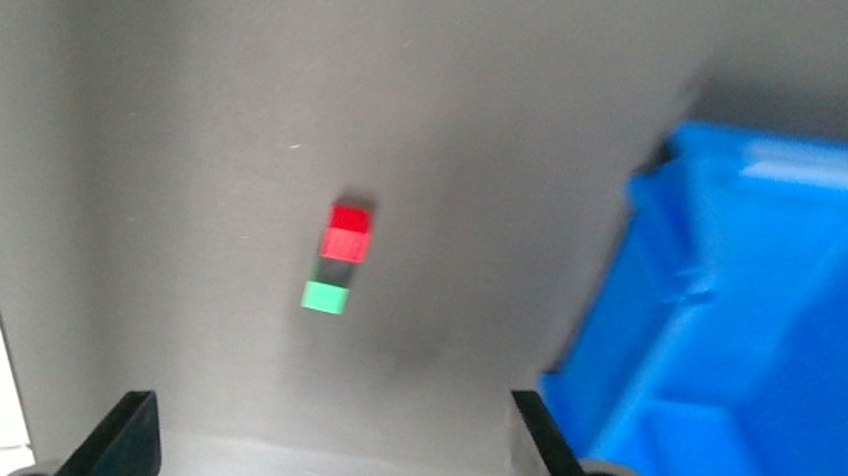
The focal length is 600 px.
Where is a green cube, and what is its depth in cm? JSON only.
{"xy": [320, 297], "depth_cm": 59.9}
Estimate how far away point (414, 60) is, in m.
0.47
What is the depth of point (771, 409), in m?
0.64
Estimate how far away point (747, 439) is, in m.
0.66
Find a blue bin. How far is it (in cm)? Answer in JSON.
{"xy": [702, 373], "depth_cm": 66.1}
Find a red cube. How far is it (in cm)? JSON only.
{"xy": [347, 231], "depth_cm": 52.2}
